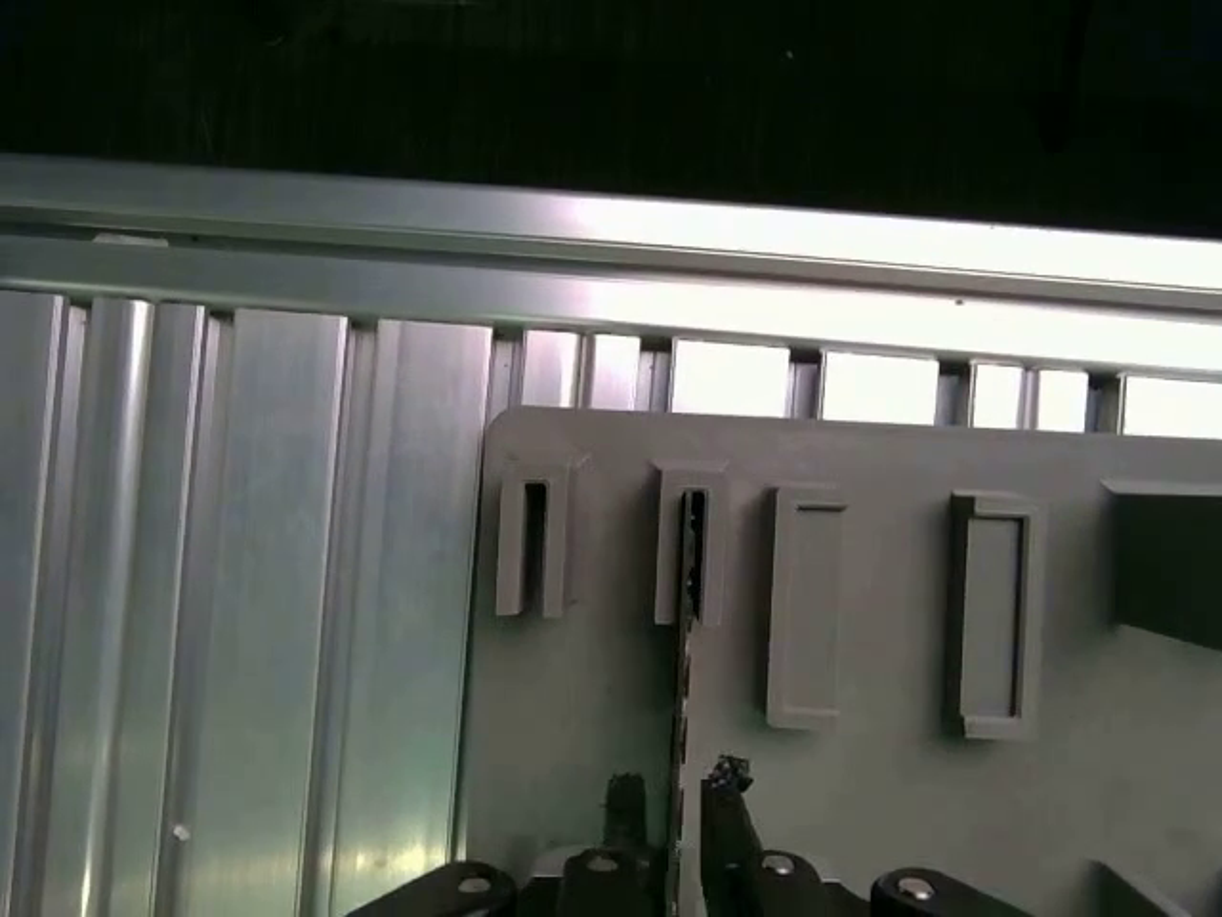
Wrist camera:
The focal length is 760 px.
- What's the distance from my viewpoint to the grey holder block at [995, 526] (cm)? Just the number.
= 18.4
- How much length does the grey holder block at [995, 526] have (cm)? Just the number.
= 5.9
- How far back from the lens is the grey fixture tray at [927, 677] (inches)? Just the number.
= 7.6
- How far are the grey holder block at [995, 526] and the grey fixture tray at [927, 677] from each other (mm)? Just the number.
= 42
